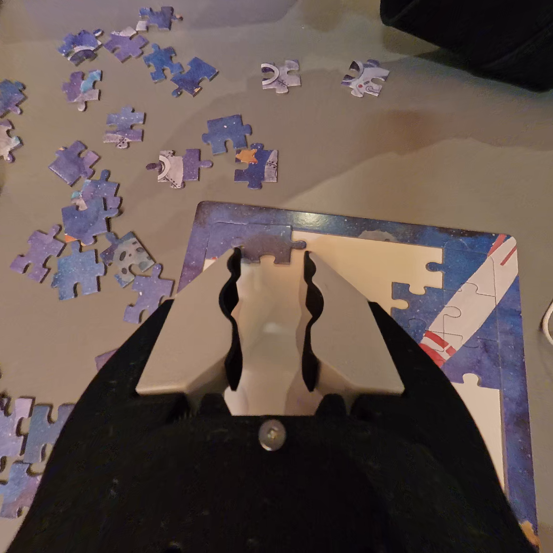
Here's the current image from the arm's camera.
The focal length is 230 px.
Check whether the point at (104, 324) lies at a greater depth than the point at (490, 481).
Yep

Check whether the point at (181, 379) lies at a greater depth than the table near (374, 155).
Nope

Check whether the point at (159, 45) lies at a greater depth than the point at (516, 10).
Yep

How far back from the lens is the point at (506, 51)? Answer in a sentence.
Relative to the camera, the point at (506, 51) sits at a depth of 16.3 cm.

depth from camera for the point at (441, 65)
Answer in a sentence.
The point at (441, 65) lies at roughly 18.7 cm from the camera.

Any idea how far the point at (181, 379) is from the table near (374, 155)? Answer in a sentence.
distance from the point at (181, 379) to the table near (374, 155) is roughly 18.8 cm

